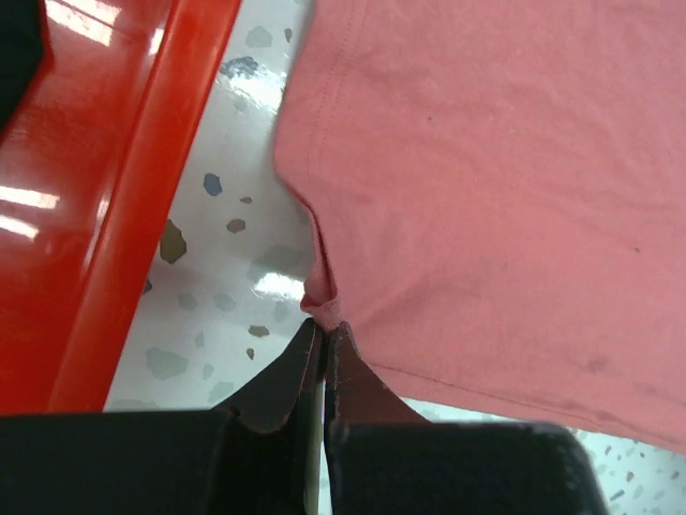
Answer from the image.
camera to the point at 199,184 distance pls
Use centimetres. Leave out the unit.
17.9
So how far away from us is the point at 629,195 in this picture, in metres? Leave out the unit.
0.265
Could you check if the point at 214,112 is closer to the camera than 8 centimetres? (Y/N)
N.
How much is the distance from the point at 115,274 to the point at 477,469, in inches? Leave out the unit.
6.8
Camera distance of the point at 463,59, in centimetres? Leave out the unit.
20.3
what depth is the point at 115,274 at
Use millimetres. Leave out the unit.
168
